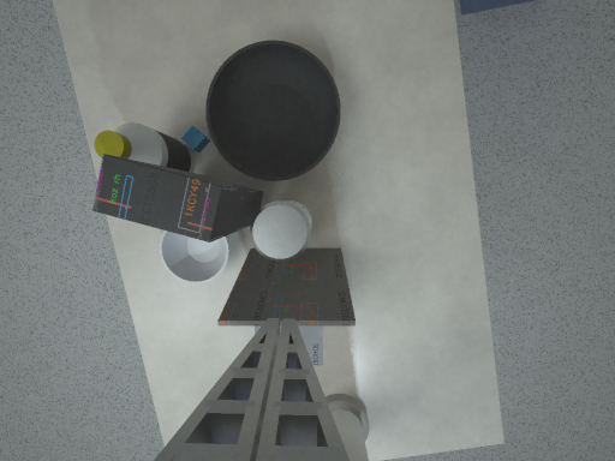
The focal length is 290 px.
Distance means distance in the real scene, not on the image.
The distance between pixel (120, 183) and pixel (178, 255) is 20.5 cm.
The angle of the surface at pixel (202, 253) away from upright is 89°.
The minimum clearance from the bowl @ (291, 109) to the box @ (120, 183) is 1.5 cm.
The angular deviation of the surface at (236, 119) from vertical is 61°.
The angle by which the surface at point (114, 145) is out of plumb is 90°.
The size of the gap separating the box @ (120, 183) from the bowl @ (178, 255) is 0.5 cm.
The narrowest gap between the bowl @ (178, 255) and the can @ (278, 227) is 5.2 cm.
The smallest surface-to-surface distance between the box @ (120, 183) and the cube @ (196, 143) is 3.0 cm.
